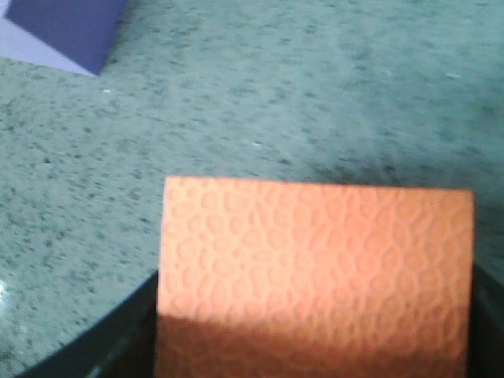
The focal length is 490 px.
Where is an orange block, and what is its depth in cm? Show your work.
Position in the image: (307, 295)
Opposite edges: (159, 290), (468, 303)
Size in pixels = √((468 − 159)² + (303 − 290)²) = 309 px
Real size ≈ 5.2 cm
Depth = focal length × real size / size in pixels = 490 × 5.2 / 309 = 8.2 cm
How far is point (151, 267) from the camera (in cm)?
21.3
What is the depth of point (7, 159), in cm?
24.1
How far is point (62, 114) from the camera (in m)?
0.241
